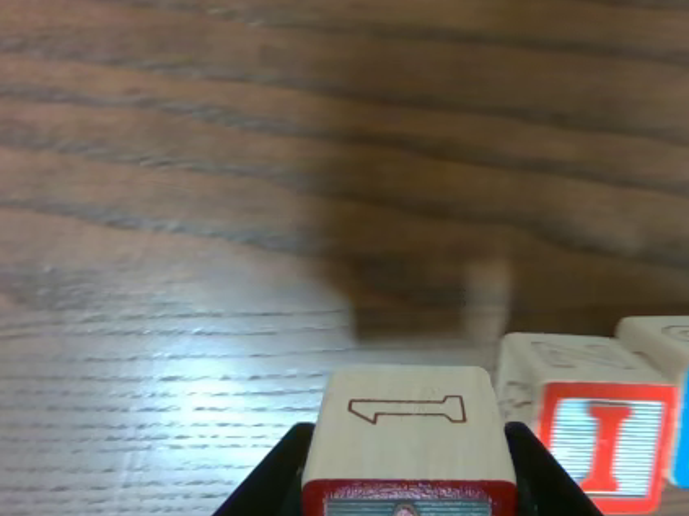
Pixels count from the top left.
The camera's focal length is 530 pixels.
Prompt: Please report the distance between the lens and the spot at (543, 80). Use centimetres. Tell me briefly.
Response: The distance from the camera to the spot at (543, 80) is 11.8 centimeters.

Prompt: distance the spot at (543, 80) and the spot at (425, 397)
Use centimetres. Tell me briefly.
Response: A string stretched from the spot at (543, 80) to the spot at (425, 397) would measure 7.9 centimeters.

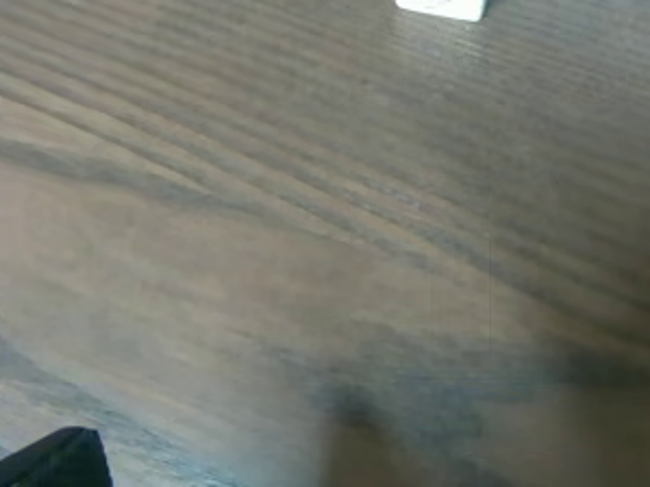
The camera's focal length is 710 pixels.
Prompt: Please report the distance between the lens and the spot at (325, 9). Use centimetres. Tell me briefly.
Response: The distance from the camera to the spot at (325, 9) is 24.1 centimeters.

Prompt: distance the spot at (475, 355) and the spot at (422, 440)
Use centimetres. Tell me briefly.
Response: A string stretched from the spot at (475, 355) to the spot at (422, 440) would measure 2.6 centimeters.

